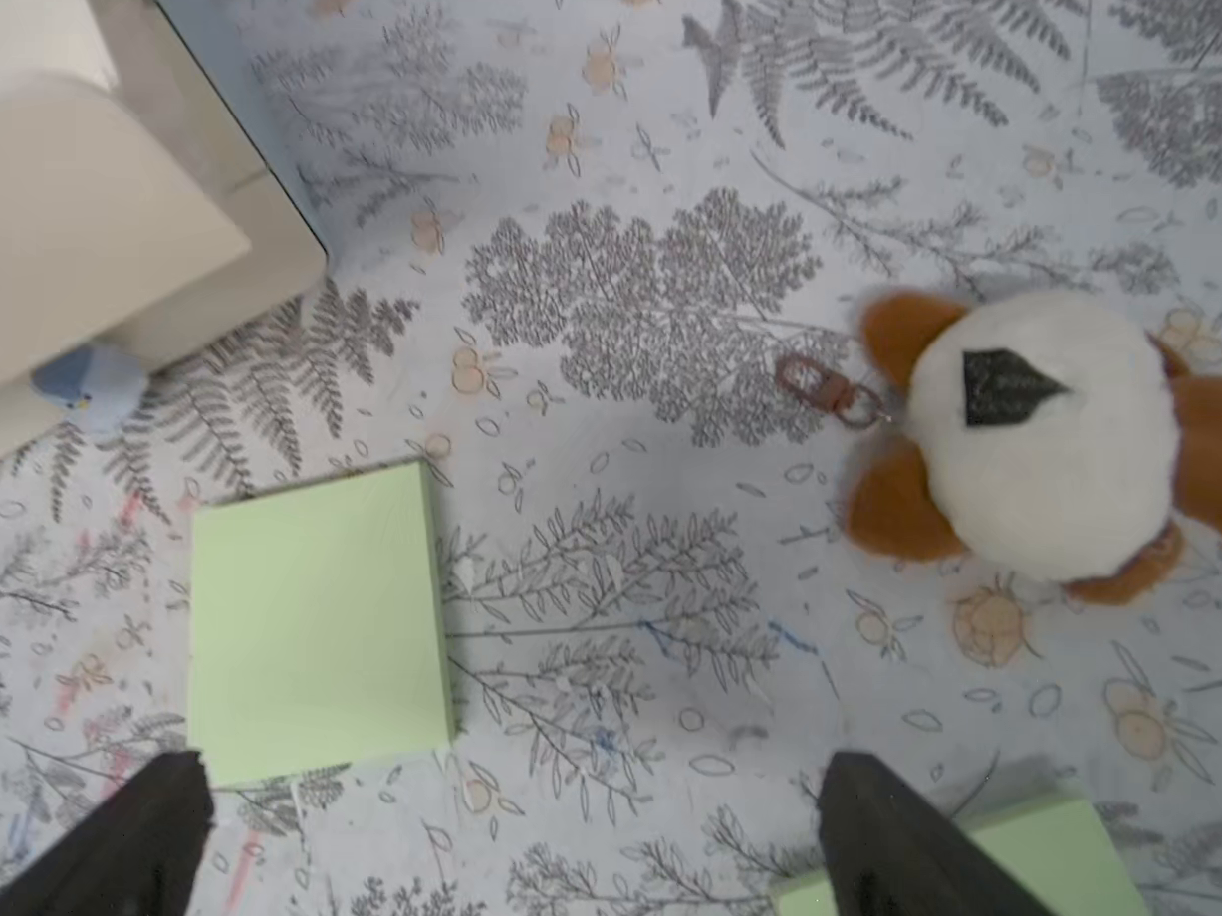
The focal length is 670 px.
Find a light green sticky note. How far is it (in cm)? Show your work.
Position in the image: (319, 684)
Opposite edges: (192, 637), (439, 611)
Apparent span = sqrt((439 - 192)**2 + (637 - 611)**2) = 248 px
Physical span ~ 7.9 cm
Distance = focal length * physical span / apparent span = 670 * 7.9 / 248 = 21.3 cm
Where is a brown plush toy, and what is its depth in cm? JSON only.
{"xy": [1070, 435], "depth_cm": 15.9}
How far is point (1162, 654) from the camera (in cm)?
17.3
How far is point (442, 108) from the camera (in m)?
0.274
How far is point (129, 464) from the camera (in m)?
0.240
